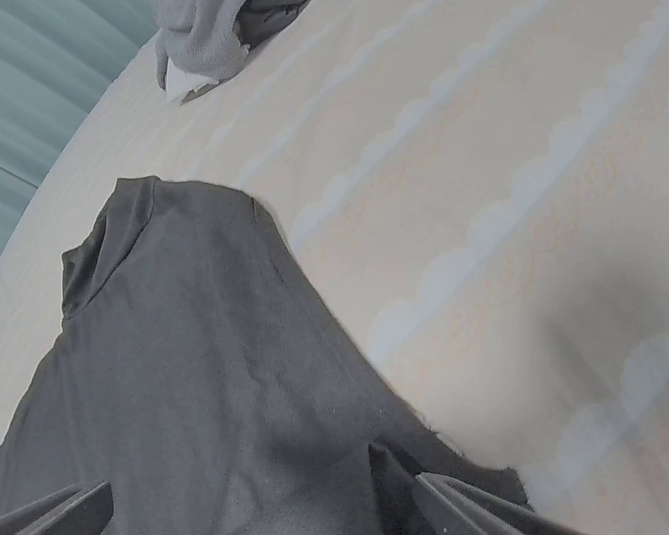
**Question:** please estimate depth for the point at (x=202, y=130)
No need to be exact. Write numbers in words.
**Answer:** thirty centimetres

**Question:** please estimate depth for the point at (x=202, y=190)
No need to be exact. Write numbers in words.
**Answer:** twenty-one centimetres

**Question:** please estimate depth for the point at (x=76, y=238)
No need to be exact. Write numbers in words.
**Answer:** thirty-eight centimetres

**Question:** please estimate depth for the point at (x=21, y=379)
No need to be exact. Write numbers in words.
**Answer:** thirty-one centimetres

**Question:** please estimate depth for the point at (x=471, y=443)
No need to be exact. Write numbers in words.
**Answer:** ten centimetres

**Question:** please estimate depth for the point at (x=10, y=172)
No need to be exact. Write numbers in words.
**Answer:** one hundred three centimetres

**Question:** what depth is the point at (x=230, y=421) at
No need to be exact. Write numbers in words.
**Answer:** fourteen centimetres

**Question:** In three-dimensional space, how far apart are the point at (x=21, y=379) and the point at (x=10, y=172)? No need to be exact. Write numbers in words.
**Answer:** one hundred thirty-seven centimetres

